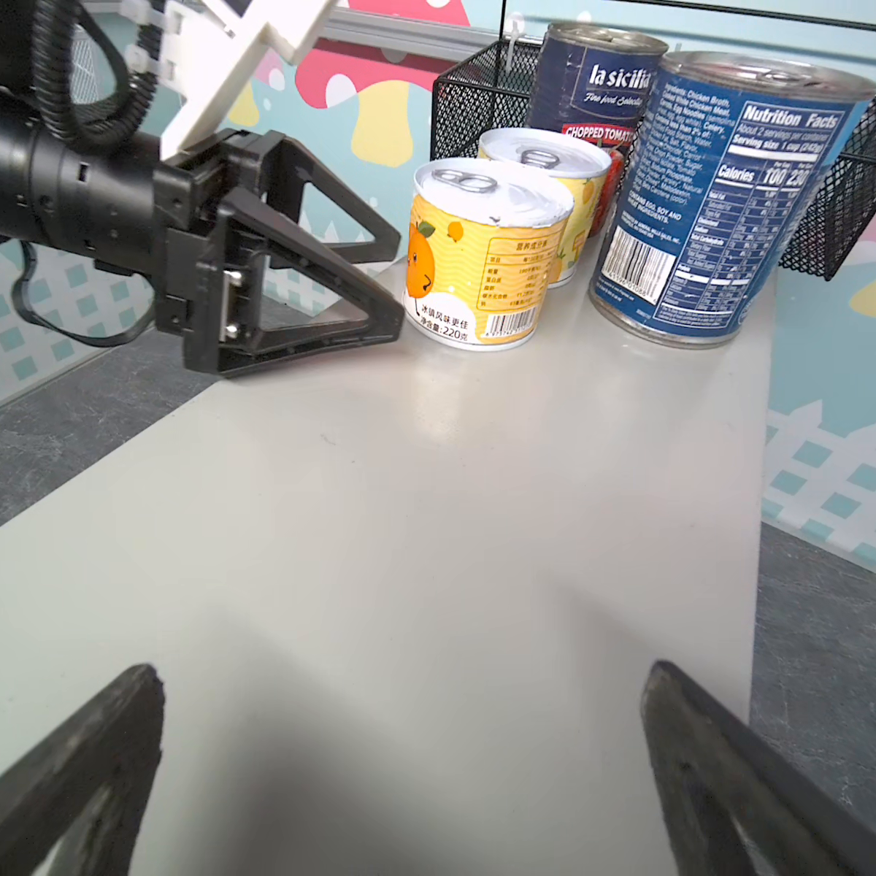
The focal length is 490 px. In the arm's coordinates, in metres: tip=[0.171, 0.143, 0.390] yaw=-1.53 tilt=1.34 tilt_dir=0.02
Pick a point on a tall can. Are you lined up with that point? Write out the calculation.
Tall can: pixel (747, 125)
Spot straight below the gripper: (385, 764)
Gap right in the picture ≈ 0.136 m
Gap up in the picture ≈ 0.181 m
Picture right, in the arm's axes = (cos(yaw), sin(yaw)) = (cos(-1.53), sin(-1.53)) = (0.041, -0.999)
Picture up, in the arm's axes = (-sin(yaw), cos(yaw)) = (0.999, 0.041)
Move = gap right × picture right + gap up × picture up = 0.136 × (0.041, -0.999) + 0.181 × (0.999, 0.041) = (0.186, -0.128) m
Goal = tip + move = (0.171, 0.143) + (0.186, -0.128) = (0.357, 0.015) m
Length of the move = √(0.186² + (-0.128)²) = 0.226 m
Lined up (within 0.02 m)? 0.226 ≥ 0.02, so no
